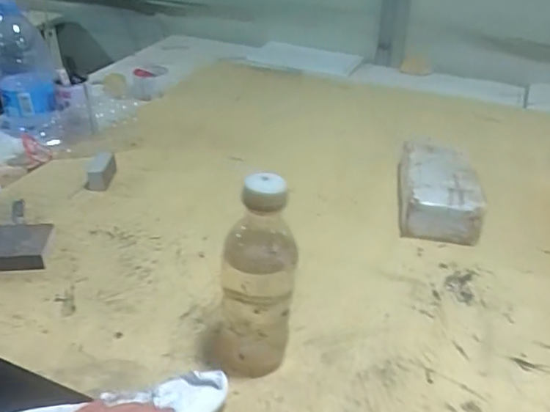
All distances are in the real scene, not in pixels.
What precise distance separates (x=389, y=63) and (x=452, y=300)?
0.994 meters

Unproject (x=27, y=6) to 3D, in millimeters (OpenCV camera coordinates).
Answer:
(-1023, -826, 2221)

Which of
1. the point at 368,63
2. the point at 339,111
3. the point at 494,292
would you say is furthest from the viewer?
the point at 368,63

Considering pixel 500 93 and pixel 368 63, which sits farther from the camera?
pixel 368 63

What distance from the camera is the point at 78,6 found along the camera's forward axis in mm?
2386

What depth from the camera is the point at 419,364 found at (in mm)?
579

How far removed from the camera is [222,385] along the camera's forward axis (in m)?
0.520

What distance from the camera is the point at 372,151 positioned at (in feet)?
3.566

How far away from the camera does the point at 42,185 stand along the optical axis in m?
0.911

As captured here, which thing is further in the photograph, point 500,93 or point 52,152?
point 500,93

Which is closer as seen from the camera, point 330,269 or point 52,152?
point 330,269

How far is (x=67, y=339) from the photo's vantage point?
0.609 m

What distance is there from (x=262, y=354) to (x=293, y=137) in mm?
590

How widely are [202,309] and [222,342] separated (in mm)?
62

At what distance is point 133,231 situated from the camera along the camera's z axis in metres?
0.790

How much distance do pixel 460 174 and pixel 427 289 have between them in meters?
0.212

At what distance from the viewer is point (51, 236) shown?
2.471ft

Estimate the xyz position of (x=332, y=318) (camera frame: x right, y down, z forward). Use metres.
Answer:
(0.068, 0.133, 0.633)

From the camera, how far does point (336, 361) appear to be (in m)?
0.579

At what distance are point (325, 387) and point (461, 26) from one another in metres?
1.054

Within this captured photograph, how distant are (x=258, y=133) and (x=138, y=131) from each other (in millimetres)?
237

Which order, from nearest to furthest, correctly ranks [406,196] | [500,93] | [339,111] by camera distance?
1. [406,196]
2. [339,111]
3. [500,93]

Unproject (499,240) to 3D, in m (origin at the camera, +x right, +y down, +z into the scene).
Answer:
(0.318, 0.048, 0.764)
